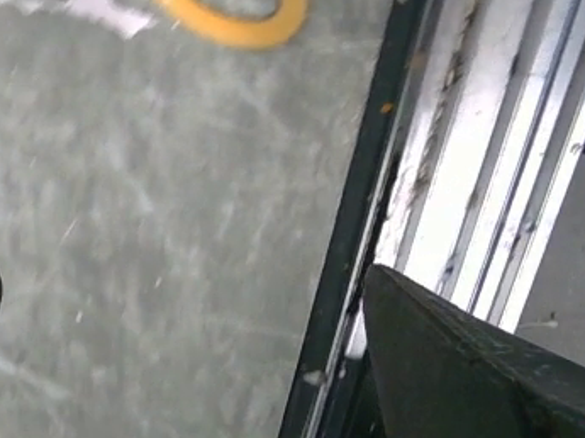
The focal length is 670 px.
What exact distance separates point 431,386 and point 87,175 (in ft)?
0.742

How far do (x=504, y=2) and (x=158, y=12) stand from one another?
0.514 ft

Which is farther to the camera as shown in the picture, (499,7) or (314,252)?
(314,252)

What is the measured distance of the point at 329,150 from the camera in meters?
0.322

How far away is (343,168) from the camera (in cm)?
32.7

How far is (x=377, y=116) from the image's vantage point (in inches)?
12.80

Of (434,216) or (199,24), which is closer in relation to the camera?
(199,24)

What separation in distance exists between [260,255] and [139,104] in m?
0.096

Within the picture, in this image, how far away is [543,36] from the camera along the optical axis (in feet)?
1.051

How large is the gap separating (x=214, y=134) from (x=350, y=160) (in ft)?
0.219

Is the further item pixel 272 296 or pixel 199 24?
pixel 272 296

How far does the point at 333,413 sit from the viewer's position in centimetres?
37.6

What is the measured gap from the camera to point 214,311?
0.342 metres

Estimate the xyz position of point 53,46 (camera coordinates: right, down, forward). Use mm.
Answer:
(-105, -76, 280)

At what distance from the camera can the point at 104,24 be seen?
11.05 inches

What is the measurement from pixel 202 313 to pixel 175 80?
120mm

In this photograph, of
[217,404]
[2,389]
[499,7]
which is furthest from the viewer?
[217,404]

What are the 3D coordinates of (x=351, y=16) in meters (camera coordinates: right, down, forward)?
(0.026, -0.091, 0.301)

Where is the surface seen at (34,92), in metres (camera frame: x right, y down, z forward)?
(-0.116, -0.057, 0.285)

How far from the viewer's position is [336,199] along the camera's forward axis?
332 mm

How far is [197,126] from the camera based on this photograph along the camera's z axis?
1.001 ft

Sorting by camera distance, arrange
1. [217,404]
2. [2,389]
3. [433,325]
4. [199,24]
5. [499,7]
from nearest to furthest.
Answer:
[433,325] → [199,24] → [499,7] → [2,389] → [217,404]

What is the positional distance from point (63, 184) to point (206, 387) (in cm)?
13.5
